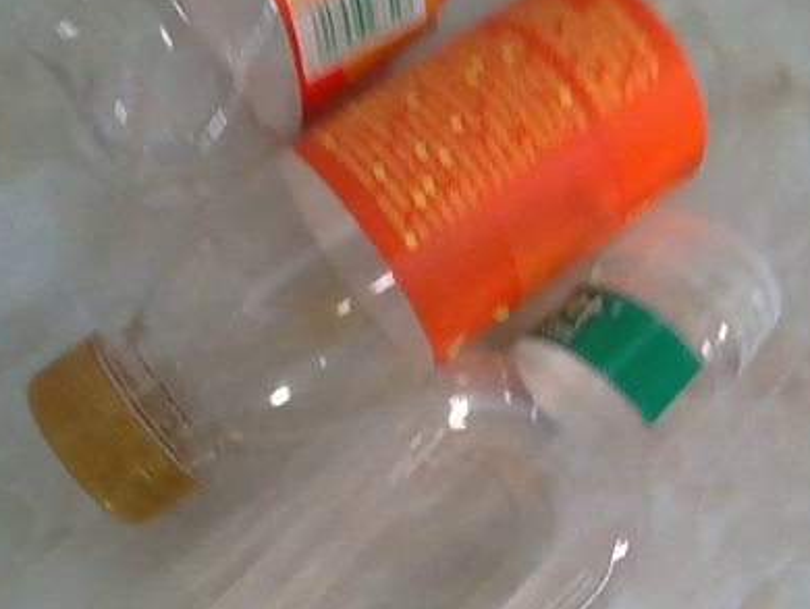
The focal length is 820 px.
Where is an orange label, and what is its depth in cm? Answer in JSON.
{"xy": [507, 154], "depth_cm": 15.8}
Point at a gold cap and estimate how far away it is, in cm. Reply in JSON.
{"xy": [98, 431], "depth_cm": 15.8}
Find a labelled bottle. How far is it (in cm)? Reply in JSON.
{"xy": [424, 580], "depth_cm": 20.2}
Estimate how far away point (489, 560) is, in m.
0.204
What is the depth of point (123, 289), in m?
0.206
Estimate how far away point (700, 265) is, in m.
0.176
